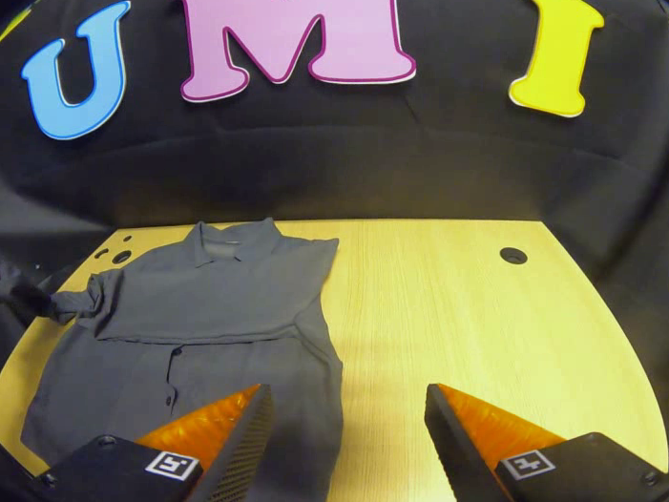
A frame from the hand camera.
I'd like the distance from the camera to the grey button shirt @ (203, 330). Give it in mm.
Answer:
401
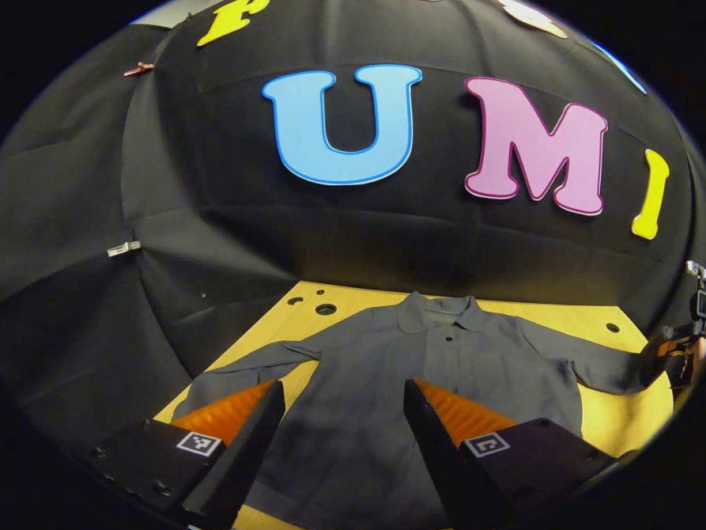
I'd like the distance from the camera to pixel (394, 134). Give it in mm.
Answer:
429
